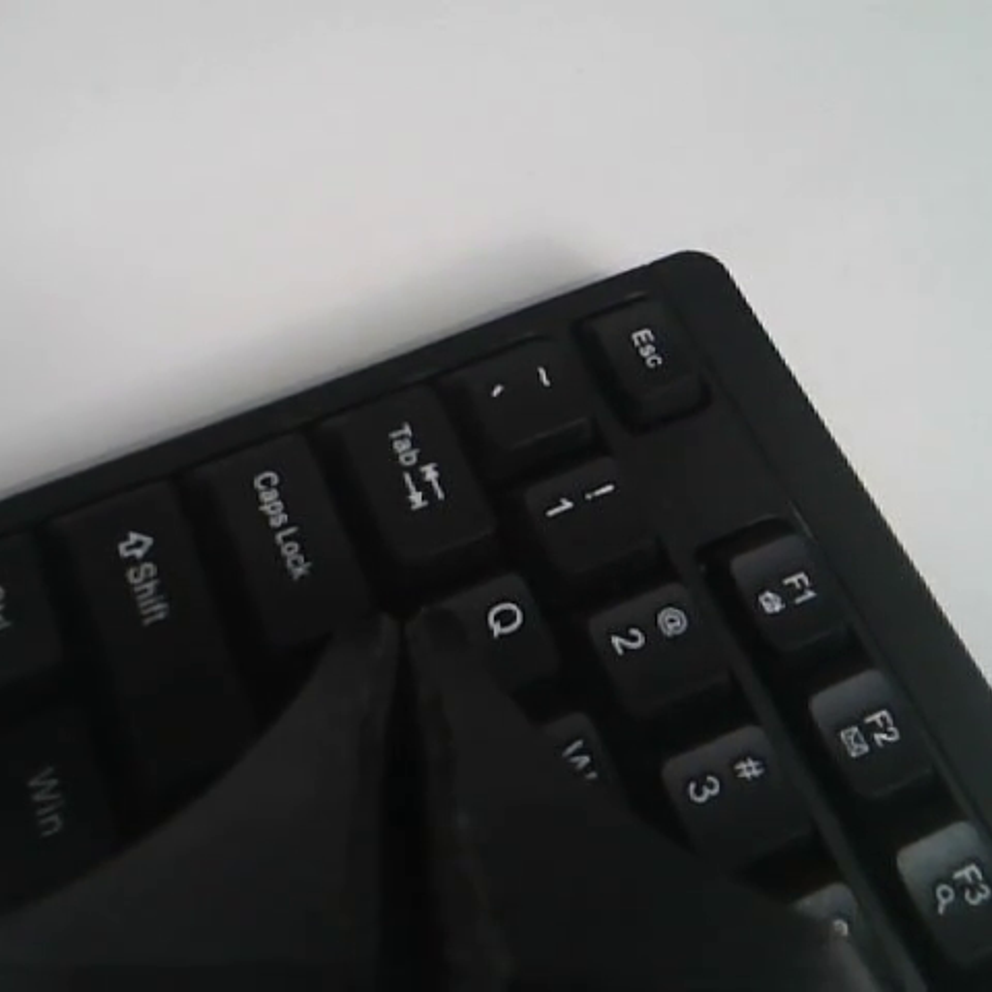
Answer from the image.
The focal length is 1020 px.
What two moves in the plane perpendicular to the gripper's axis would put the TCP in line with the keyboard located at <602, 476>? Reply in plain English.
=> The sideways and vertical offset from the gripper's axis to the keyboard located at <602, 476> is 2.8 cm to the right and 2.3 cm up.
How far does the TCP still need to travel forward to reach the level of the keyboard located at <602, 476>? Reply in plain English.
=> Ignoring sideways offset, the keyboard located at <602, 476> is ahead of the fingertips along the gripper's pointing direction by 1 inch.
